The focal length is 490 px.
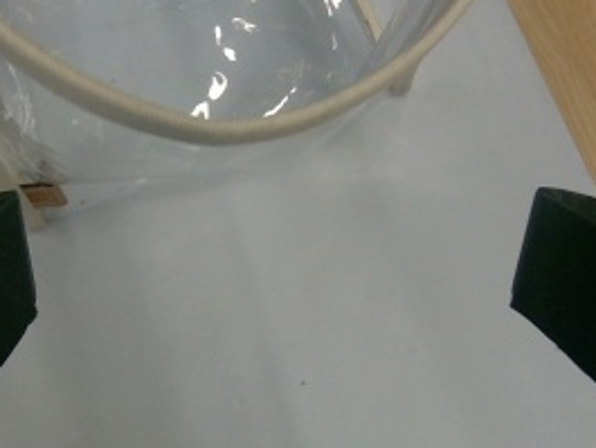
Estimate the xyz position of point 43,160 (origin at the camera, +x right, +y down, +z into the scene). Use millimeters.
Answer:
(-156, -39, 283)

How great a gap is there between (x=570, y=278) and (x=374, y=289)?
0.214 m

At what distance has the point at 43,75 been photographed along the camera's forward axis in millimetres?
83

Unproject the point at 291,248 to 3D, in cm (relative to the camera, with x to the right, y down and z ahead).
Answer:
(-0.5, 1.5, 29.4)

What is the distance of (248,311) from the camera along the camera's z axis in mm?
285

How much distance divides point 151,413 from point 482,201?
23.3 cm

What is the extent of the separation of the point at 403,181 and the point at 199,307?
5.74 inches

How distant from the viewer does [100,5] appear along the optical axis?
0.299 meters

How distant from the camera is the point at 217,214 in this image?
11.46 inches

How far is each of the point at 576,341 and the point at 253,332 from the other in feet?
0.707

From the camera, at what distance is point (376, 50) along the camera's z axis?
312 millimetres

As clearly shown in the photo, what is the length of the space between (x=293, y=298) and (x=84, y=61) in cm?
19.7

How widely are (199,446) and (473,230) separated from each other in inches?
8.07

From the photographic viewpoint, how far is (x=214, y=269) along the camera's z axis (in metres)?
0.286

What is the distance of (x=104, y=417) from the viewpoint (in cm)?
26.5

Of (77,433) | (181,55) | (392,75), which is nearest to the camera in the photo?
(392,75)

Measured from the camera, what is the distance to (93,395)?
0.266 m

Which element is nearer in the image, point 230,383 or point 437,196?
point 230,383

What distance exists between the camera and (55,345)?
0.267 meters

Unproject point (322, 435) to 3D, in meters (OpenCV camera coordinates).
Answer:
(0.013, 0.119, 0.281)

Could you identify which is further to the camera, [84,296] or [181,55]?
[181,55]

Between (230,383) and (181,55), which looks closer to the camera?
(230,383)

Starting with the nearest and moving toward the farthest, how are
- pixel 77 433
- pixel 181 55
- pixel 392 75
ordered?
pixel 392 75 < pixel 77 433 < pixel 181 55
